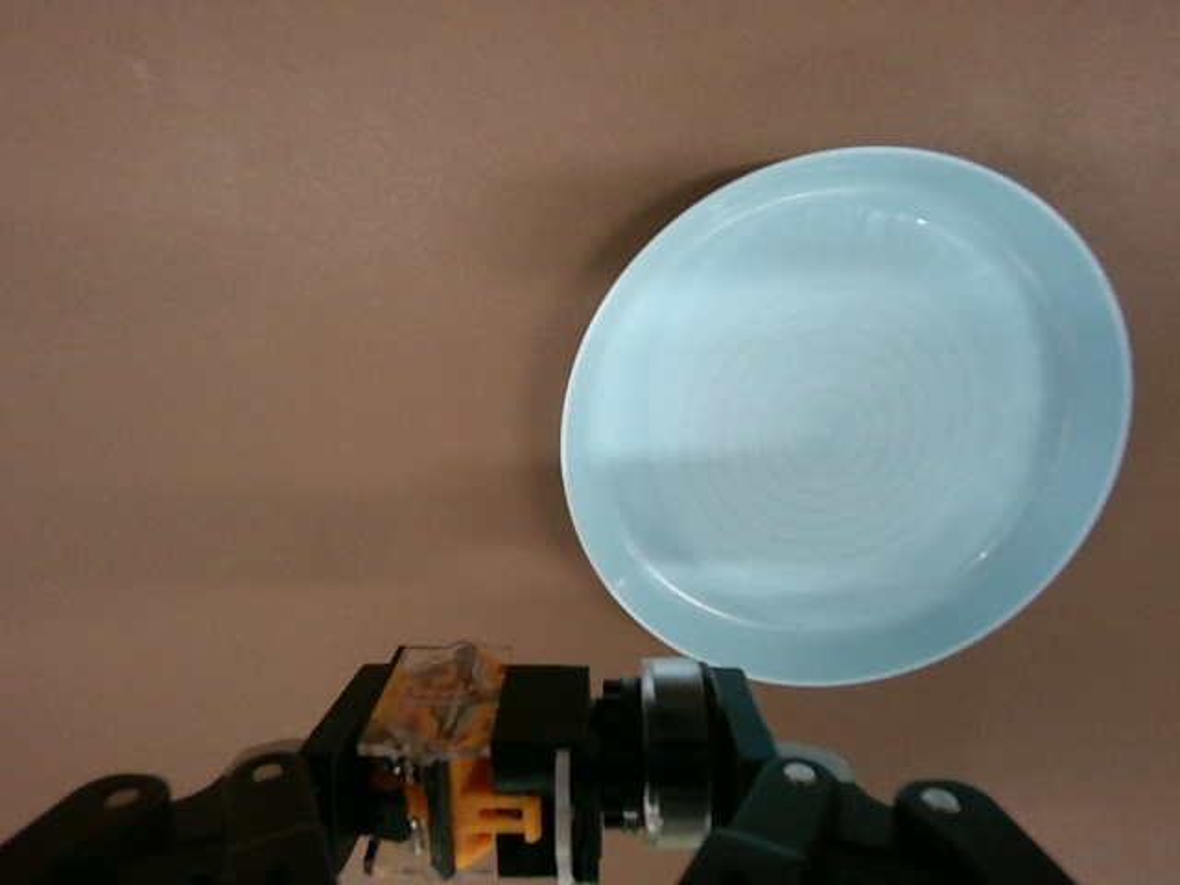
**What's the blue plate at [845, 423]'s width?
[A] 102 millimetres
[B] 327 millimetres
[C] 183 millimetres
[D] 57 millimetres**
[C] 183 millimetres

